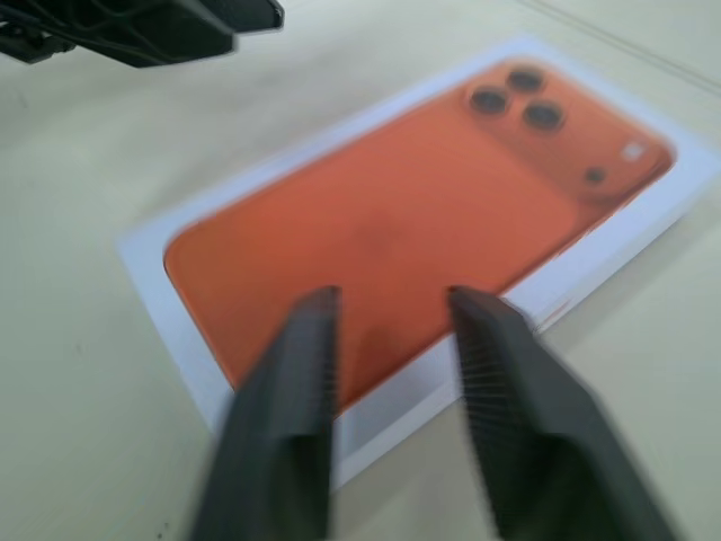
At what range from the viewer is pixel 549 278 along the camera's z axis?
0.397ft

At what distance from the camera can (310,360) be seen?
0.07 meters

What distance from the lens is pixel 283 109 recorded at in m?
0.21

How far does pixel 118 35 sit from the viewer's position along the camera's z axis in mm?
129

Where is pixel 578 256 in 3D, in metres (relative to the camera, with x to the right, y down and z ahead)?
(0.066, -0.004, 0.130)

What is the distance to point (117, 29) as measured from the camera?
127 mm

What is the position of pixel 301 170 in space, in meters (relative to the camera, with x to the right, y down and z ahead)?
(-0.018, -0.033, 0.148)

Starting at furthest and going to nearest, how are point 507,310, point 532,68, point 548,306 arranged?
point 532,68
point 548,306
point 507,310

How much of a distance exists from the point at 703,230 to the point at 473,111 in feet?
0.31

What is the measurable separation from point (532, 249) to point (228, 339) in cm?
8.4

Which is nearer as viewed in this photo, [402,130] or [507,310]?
[507,310]

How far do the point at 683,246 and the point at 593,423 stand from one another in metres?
0.13

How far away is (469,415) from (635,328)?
0.09m

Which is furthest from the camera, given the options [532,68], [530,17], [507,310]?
[530,17]

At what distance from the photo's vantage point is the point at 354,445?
0.10 m

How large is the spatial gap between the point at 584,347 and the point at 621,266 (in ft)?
0.11

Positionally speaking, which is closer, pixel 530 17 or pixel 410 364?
pixel 410 364

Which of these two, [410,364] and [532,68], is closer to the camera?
[410,364]

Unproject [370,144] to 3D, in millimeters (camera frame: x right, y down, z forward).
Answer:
(5, -44, 155)

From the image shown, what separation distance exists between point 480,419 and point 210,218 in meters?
0.10

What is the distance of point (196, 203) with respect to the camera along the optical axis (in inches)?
5.80

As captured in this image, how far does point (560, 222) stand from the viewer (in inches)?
5.15

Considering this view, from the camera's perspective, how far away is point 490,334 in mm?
75
